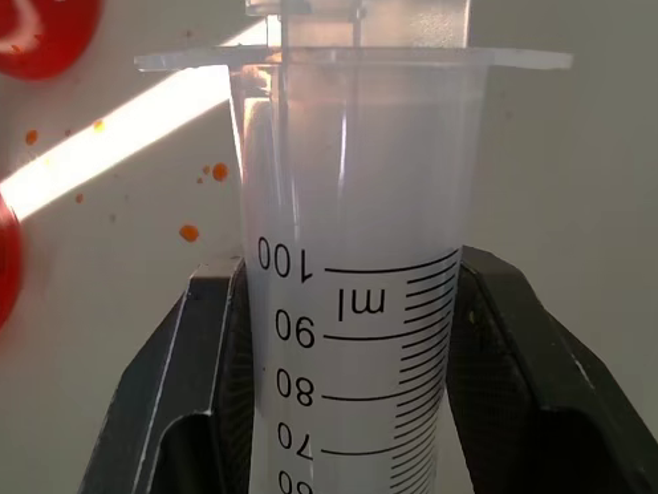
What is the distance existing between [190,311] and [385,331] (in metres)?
0.03

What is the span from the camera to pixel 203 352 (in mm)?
64

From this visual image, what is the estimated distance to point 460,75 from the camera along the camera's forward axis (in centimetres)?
6.8

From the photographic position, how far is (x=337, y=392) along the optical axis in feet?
0.24

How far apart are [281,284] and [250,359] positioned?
14 mm

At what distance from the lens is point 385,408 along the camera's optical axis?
0.08 meters

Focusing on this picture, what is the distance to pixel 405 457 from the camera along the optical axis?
0.08 metres

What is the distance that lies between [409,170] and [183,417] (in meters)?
0.04

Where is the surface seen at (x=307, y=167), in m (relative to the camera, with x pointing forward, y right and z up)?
(0.067, -0.003, 0.010)

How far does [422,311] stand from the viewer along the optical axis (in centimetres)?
7.3

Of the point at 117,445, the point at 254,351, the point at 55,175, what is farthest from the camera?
the point at 55,175

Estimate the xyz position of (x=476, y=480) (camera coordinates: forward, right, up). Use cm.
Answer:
(7.7, 2.1, -3.3)

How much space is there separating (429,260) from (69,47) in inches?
8.23

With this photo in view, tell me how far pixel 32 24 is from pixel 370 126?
0.19 metres

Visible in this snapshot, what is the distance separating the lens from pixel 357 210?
2.63 inches

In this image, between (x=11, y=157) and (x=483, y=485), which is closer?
(x=483, y=485)

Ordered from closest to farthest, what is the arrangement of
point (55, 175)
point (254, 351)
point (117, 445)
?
point (117, 445)
point (254, 351)
point (55, 175)

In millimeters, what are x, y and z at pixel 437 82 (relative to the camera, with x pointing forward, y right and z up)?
(66, 14, 21)

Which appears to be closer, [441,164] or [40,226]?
[441,164]

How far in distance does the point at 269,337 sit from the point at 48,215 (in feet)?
0.61

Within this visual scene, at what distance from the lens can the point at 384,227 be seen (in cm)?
6.8

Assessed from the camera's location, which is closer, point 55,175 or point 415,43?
point 415,43

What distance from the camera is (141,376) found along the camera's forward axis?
63 millimetres
